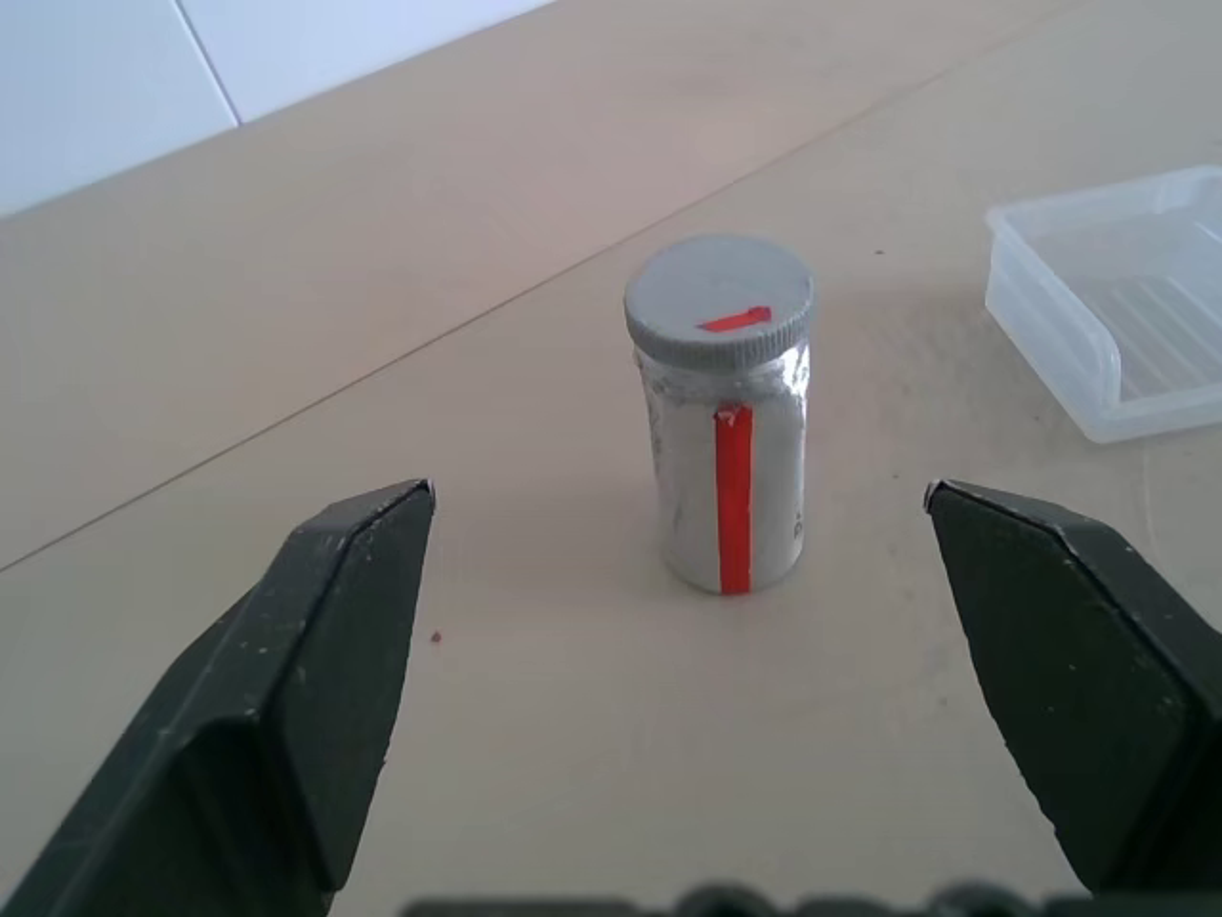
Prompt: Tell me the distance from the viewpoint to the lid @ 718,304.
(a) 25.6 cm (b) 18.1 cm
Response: b

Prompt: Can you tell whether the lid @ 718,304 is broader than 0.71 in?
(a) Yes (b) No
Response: a

